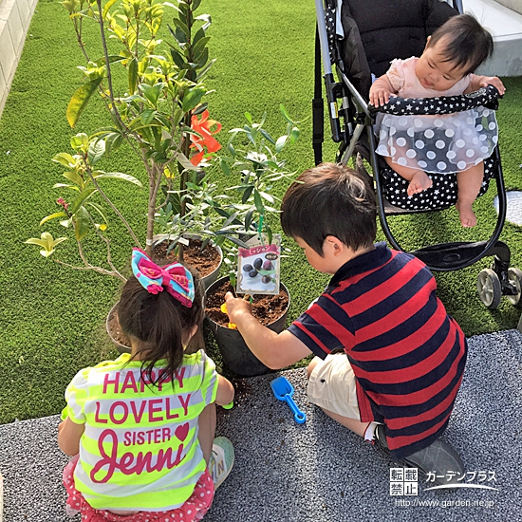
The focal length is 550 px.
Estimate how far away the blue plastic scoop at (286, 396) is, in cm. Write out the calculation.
Edge pixels: (278, 376), (300, 424)
True size ≈ 18.5 cm
Size in pixels = sqrt((300 - 278)^2 + (424 - 376)^2) = 53 px
Depth = focal length * true size / size in pixels = 550 * 18.5 / 53 = 192.0 cm
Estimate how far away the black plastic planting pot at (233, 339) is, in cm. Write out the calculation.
Edge pixels: (228, 276), (228, 369)
True size ≈ 33.0 cm
Size in pixels = 369 - 276 = 93 px
Depth = focal length * true size / size in pixels = 550 * 33.0 / 93 = 195.2 cm
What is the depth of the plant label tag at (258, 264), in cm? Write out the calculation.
Edge pixels: (262, 233), (262, 294)
True size ≈ 19.2 cm
Size in pixels = 294 - 233 = 61 px
Depth = focal length * true size / size in pixels = 550 * 19.2 / 61 = 173.1 cm
